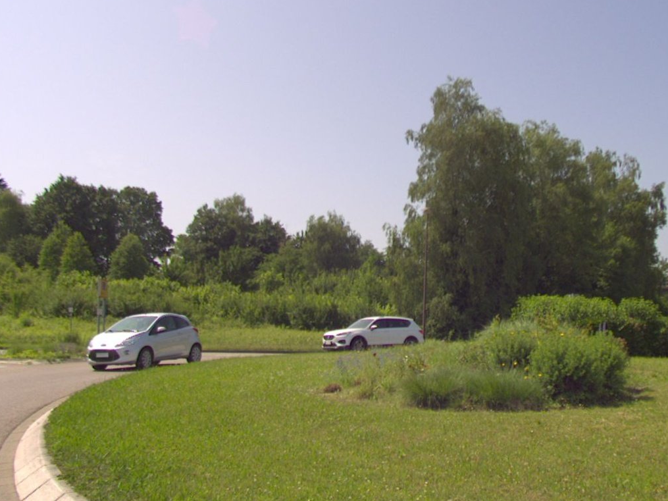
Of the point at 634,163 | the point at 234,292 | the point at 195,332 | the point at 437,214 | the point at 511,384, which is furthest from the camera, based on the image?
the point at 634,163

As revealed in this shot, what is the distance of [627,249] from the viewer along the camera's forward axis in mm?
61908

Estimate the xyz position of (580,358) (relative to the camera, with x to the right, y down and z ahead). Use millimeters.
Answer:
(3131, 1323, 8088)

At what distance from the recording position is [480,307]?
4622cm

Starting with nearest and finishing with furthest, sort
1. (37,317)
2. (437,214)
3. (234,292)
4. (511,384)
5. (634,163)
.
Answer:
(511,384) → (437,214) → (37,317) → (234,292) → (634,163)

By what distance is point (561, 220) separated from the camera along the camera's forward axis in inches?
1987

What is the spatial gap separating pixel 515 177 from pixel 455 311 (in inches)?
392

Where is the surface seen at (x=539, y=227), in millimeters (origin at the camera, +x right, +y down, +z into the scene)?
(16401, -1777, 51620)

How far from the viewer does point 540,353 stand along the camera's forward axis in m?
8.90

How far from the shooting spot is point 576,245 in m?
55.6

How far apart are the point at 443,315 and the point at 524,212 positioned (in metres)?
9.29

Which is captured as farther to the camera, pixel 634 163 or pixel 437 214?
pixel 634 163

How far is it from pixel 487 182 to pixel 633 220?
30.6 meters

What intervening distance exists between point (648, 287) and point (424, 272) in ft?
125

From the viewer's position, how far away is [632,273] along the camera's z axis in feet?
202

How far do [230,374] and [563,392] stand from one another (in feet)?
22.7

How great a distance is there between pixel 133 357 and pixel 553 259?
4069 centimetres

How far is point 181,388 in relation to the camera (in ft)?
35.9

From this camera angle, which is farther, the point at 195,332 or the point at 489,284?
the point at 489,284

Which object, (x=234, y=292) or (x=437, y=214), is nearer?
(x=437, y=214)

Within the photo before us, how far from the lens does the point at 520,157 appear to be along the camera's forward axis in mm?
48782

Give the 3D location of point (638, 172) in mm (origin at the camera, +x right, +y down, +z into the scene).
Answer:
(36444, -9119, 77067)

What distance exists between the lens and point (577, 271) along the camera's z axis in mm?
60138
